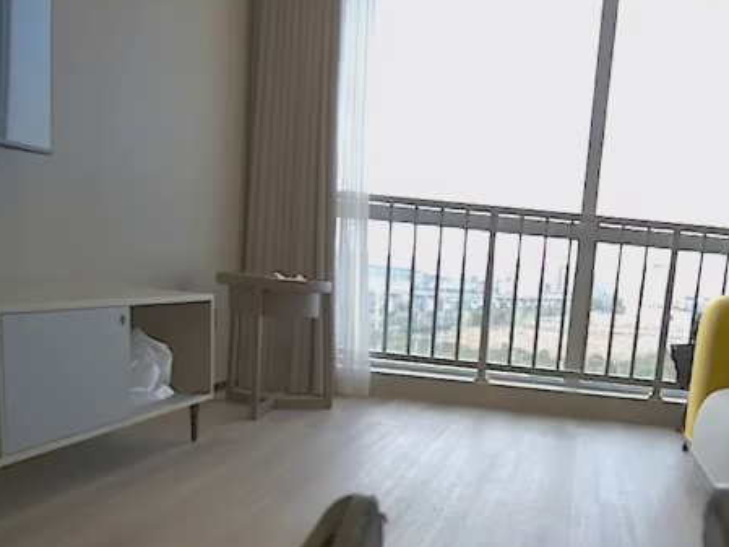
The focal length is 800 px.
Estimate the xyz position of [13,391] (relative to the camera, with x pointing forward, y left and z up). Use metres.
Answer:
(1.863, 0.727, -0.260)

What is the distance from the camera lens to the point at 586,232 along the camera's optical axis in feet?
11.50

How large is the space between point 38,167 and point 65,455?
0.81 m

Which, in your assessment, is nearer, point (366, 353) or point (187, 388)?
point (187, 388)

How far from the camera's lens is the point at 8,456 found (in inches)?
73.15

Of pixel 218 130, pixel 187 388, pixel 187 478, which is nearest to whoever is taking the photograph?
pixel 187 478

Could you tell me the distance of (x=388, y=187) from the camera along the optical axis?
3.77 meters

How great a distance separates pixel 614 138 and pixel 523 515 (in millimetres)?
2011

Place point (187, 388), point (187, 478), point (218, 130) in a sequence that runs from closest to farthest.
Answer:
point (187, 478) → point (187, 388) → point (218, 130)

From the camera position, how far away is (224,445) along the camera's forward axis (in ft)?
8.76

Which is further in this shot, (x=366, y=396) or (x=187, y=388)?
(x=366, y=396)

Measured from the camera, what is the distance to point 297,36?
11.974 ft

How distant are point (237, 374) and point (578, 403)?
1.42 m

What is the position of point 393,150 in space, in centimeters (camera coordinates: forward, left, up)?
(376.3, -14.5, 54.3)

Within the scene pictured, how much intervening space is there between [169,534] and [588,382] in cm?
214.2

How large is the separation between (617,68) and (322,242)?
147.7cm

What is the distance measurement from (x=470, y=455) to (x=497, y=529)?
73.0cm

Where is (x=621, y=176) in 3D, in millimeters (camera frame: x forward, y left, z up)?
(3467, -1116, 433)

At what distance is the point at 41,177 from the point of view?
2.46 meters

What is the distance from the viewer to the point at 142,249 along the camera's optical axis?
9.660ft

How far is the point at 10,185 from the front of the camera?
2.36 metres

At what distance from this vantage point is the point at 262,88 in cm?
366.8

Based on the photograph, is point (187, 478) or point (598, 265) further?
point (598, 265)
